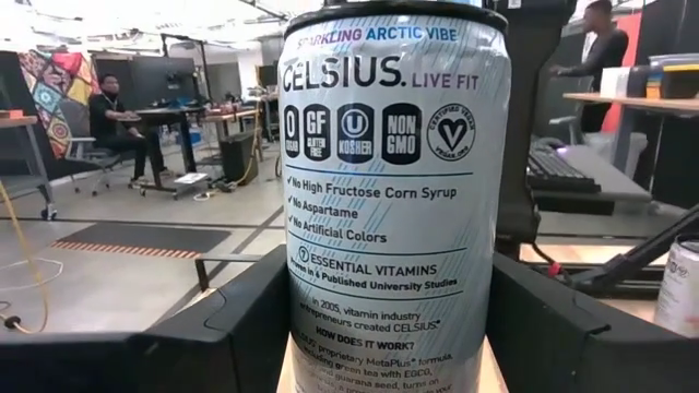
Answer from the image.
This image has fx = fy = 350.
The range from the camera to point (x=625, y=94) is 236 centimetres.
The range from the camera to point (x=655, y=281) is 54 centimetres.
The range from the camera to point (x=411, y=251) is 7 centimetres.
The range from the camera to point (x=28, y=209) is 353 centimetres.
The range from the camera to point (x=114, y=122) is 392 centimetres.
The range from the camera to point (x=435, y=258) is 7 centimetres.
The actual distance between point (x=114, y=122) and point (x=435, y=258) is close to 478 centimetres.
The photo places point (x=394, y=55) at a depth of 6 centimetres.
